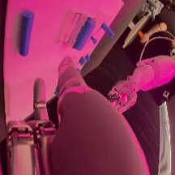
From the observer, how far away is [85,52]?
0.389 m

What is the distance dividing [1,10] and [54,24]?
0.095 meters

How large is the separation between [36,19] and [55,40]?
0.234 feet

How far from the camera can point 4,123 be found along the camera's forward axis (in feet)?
0.726

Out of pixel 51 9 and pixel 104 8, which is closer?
pixel 51 9

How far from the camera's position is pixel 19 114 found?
0.880ft

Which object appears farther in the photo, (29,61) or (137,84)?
(137,84)

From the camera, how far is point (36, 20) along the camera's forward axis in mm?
133

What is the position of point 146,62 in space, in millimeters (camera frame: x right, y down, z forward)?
(276, -98, 486)

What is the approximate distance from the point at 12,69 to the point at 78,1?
14.7 centimetres

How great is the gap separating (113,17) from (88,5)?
0.207m

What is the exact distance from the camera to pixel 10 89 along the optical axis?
0.172m

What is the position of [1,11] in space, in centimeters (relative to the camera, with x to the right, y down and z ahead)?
(-8.5, -7.0, 8.3)

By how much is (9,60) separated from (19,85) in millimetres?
72

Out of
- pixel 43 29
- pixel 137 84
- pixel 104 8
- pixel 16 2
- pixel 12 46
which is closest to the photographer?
pixel 16 2

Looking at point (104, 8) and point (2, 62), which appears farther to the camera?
point (104, 8)

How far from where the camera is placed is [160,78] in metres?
0.457

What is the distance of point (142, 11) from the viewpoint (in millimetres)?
1460

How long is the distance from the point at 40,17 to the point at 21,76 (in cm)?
9.7

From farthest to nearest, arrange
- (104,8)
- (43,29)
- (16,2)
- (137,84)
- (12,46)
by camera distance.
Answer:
(137,84) → (104,8) → (43,29) → (12,46) → (16,2)

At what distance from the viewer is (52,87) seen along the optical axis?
0.372m

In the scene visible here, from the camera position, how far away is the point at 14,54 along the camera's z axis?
0.436ft

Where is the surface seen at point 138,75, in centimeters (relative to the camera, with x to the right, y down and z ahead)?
(22.4, -4.6, 47.0)
